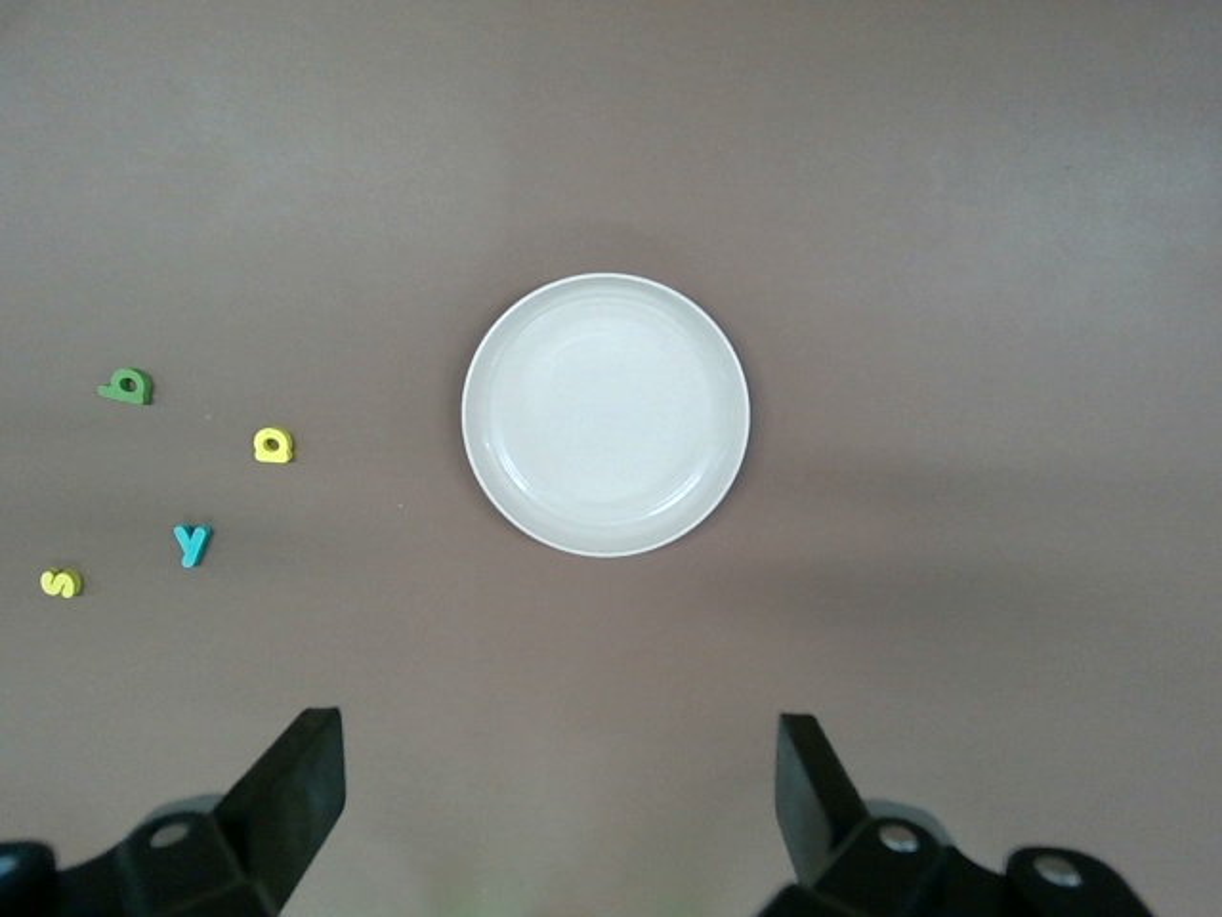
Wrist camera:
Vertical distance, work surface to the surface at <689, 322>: 0.016 m
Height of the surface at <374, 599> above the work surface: 0.000 m
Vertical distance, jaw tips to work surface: 0.379 m
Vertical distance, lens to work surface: 0.526 m
